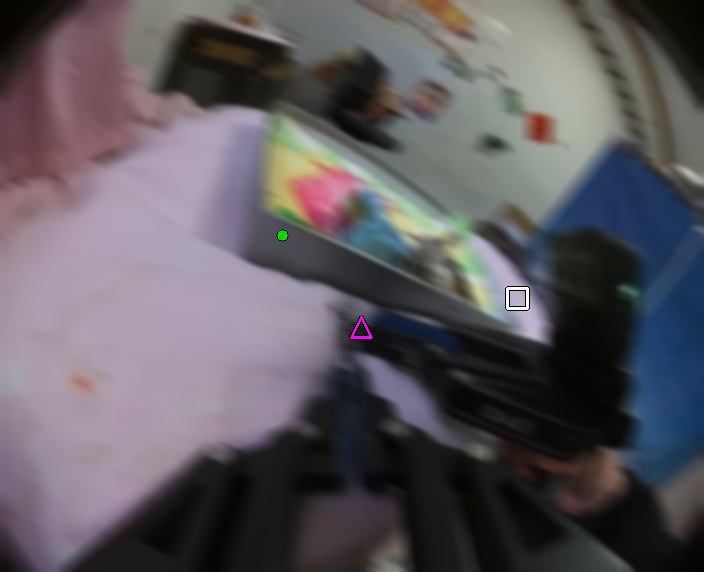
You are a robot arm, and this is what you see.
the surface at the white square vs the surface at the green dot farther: the surface at the white square
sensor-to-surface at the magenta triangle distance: 5.5 inches
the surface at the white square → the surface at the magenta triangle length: 21.9 inches
